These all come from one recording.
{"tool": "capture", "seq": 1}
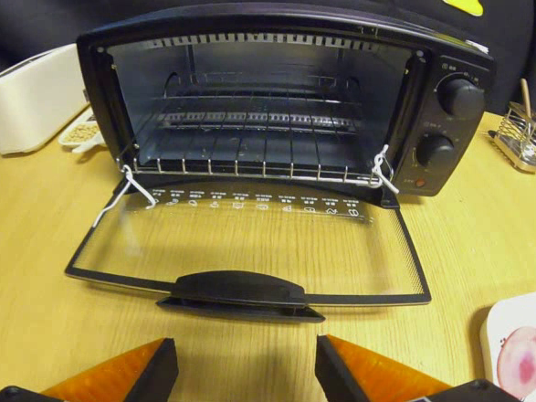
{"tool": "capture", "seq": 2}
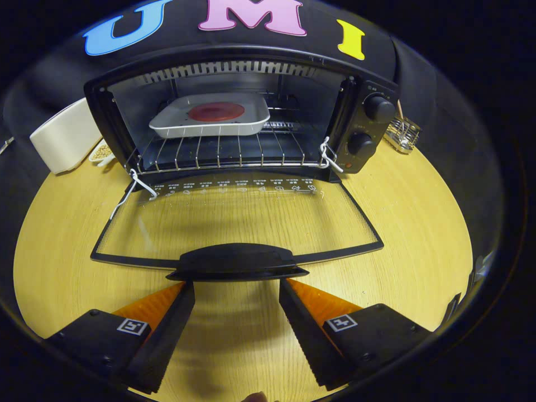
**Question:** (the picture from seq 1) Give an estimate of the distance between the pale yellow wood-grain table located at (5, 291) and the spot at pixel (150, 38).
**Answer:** 30.2cm

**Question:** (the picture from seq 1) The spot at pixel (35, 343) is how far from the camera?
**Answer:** 17.1cm

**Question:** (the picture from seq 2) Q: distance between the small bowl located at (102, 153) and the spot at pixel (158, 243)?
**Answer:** 28.6cm

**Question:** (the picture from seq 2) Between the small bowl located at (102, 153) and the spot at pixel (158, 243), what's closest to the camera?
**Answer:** the spot at pixel (158, 243)

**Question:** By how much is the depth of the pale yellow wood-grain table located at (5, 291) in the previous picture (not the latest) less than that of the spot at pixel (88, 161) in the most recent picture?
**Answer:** 5.0cm

